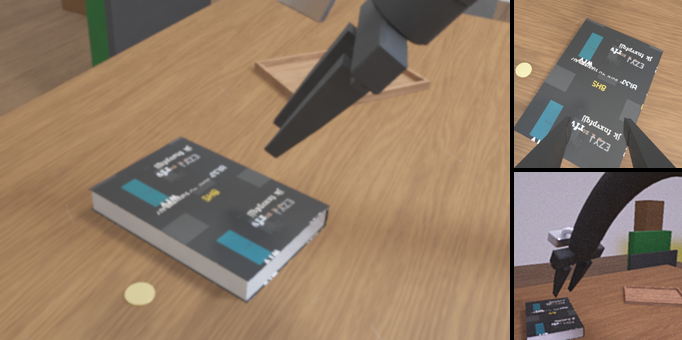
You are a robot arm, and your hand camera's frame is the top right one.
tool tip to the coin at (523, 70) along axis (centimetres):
13.1
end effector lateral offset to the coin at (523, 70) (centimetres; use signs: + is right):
-12.1
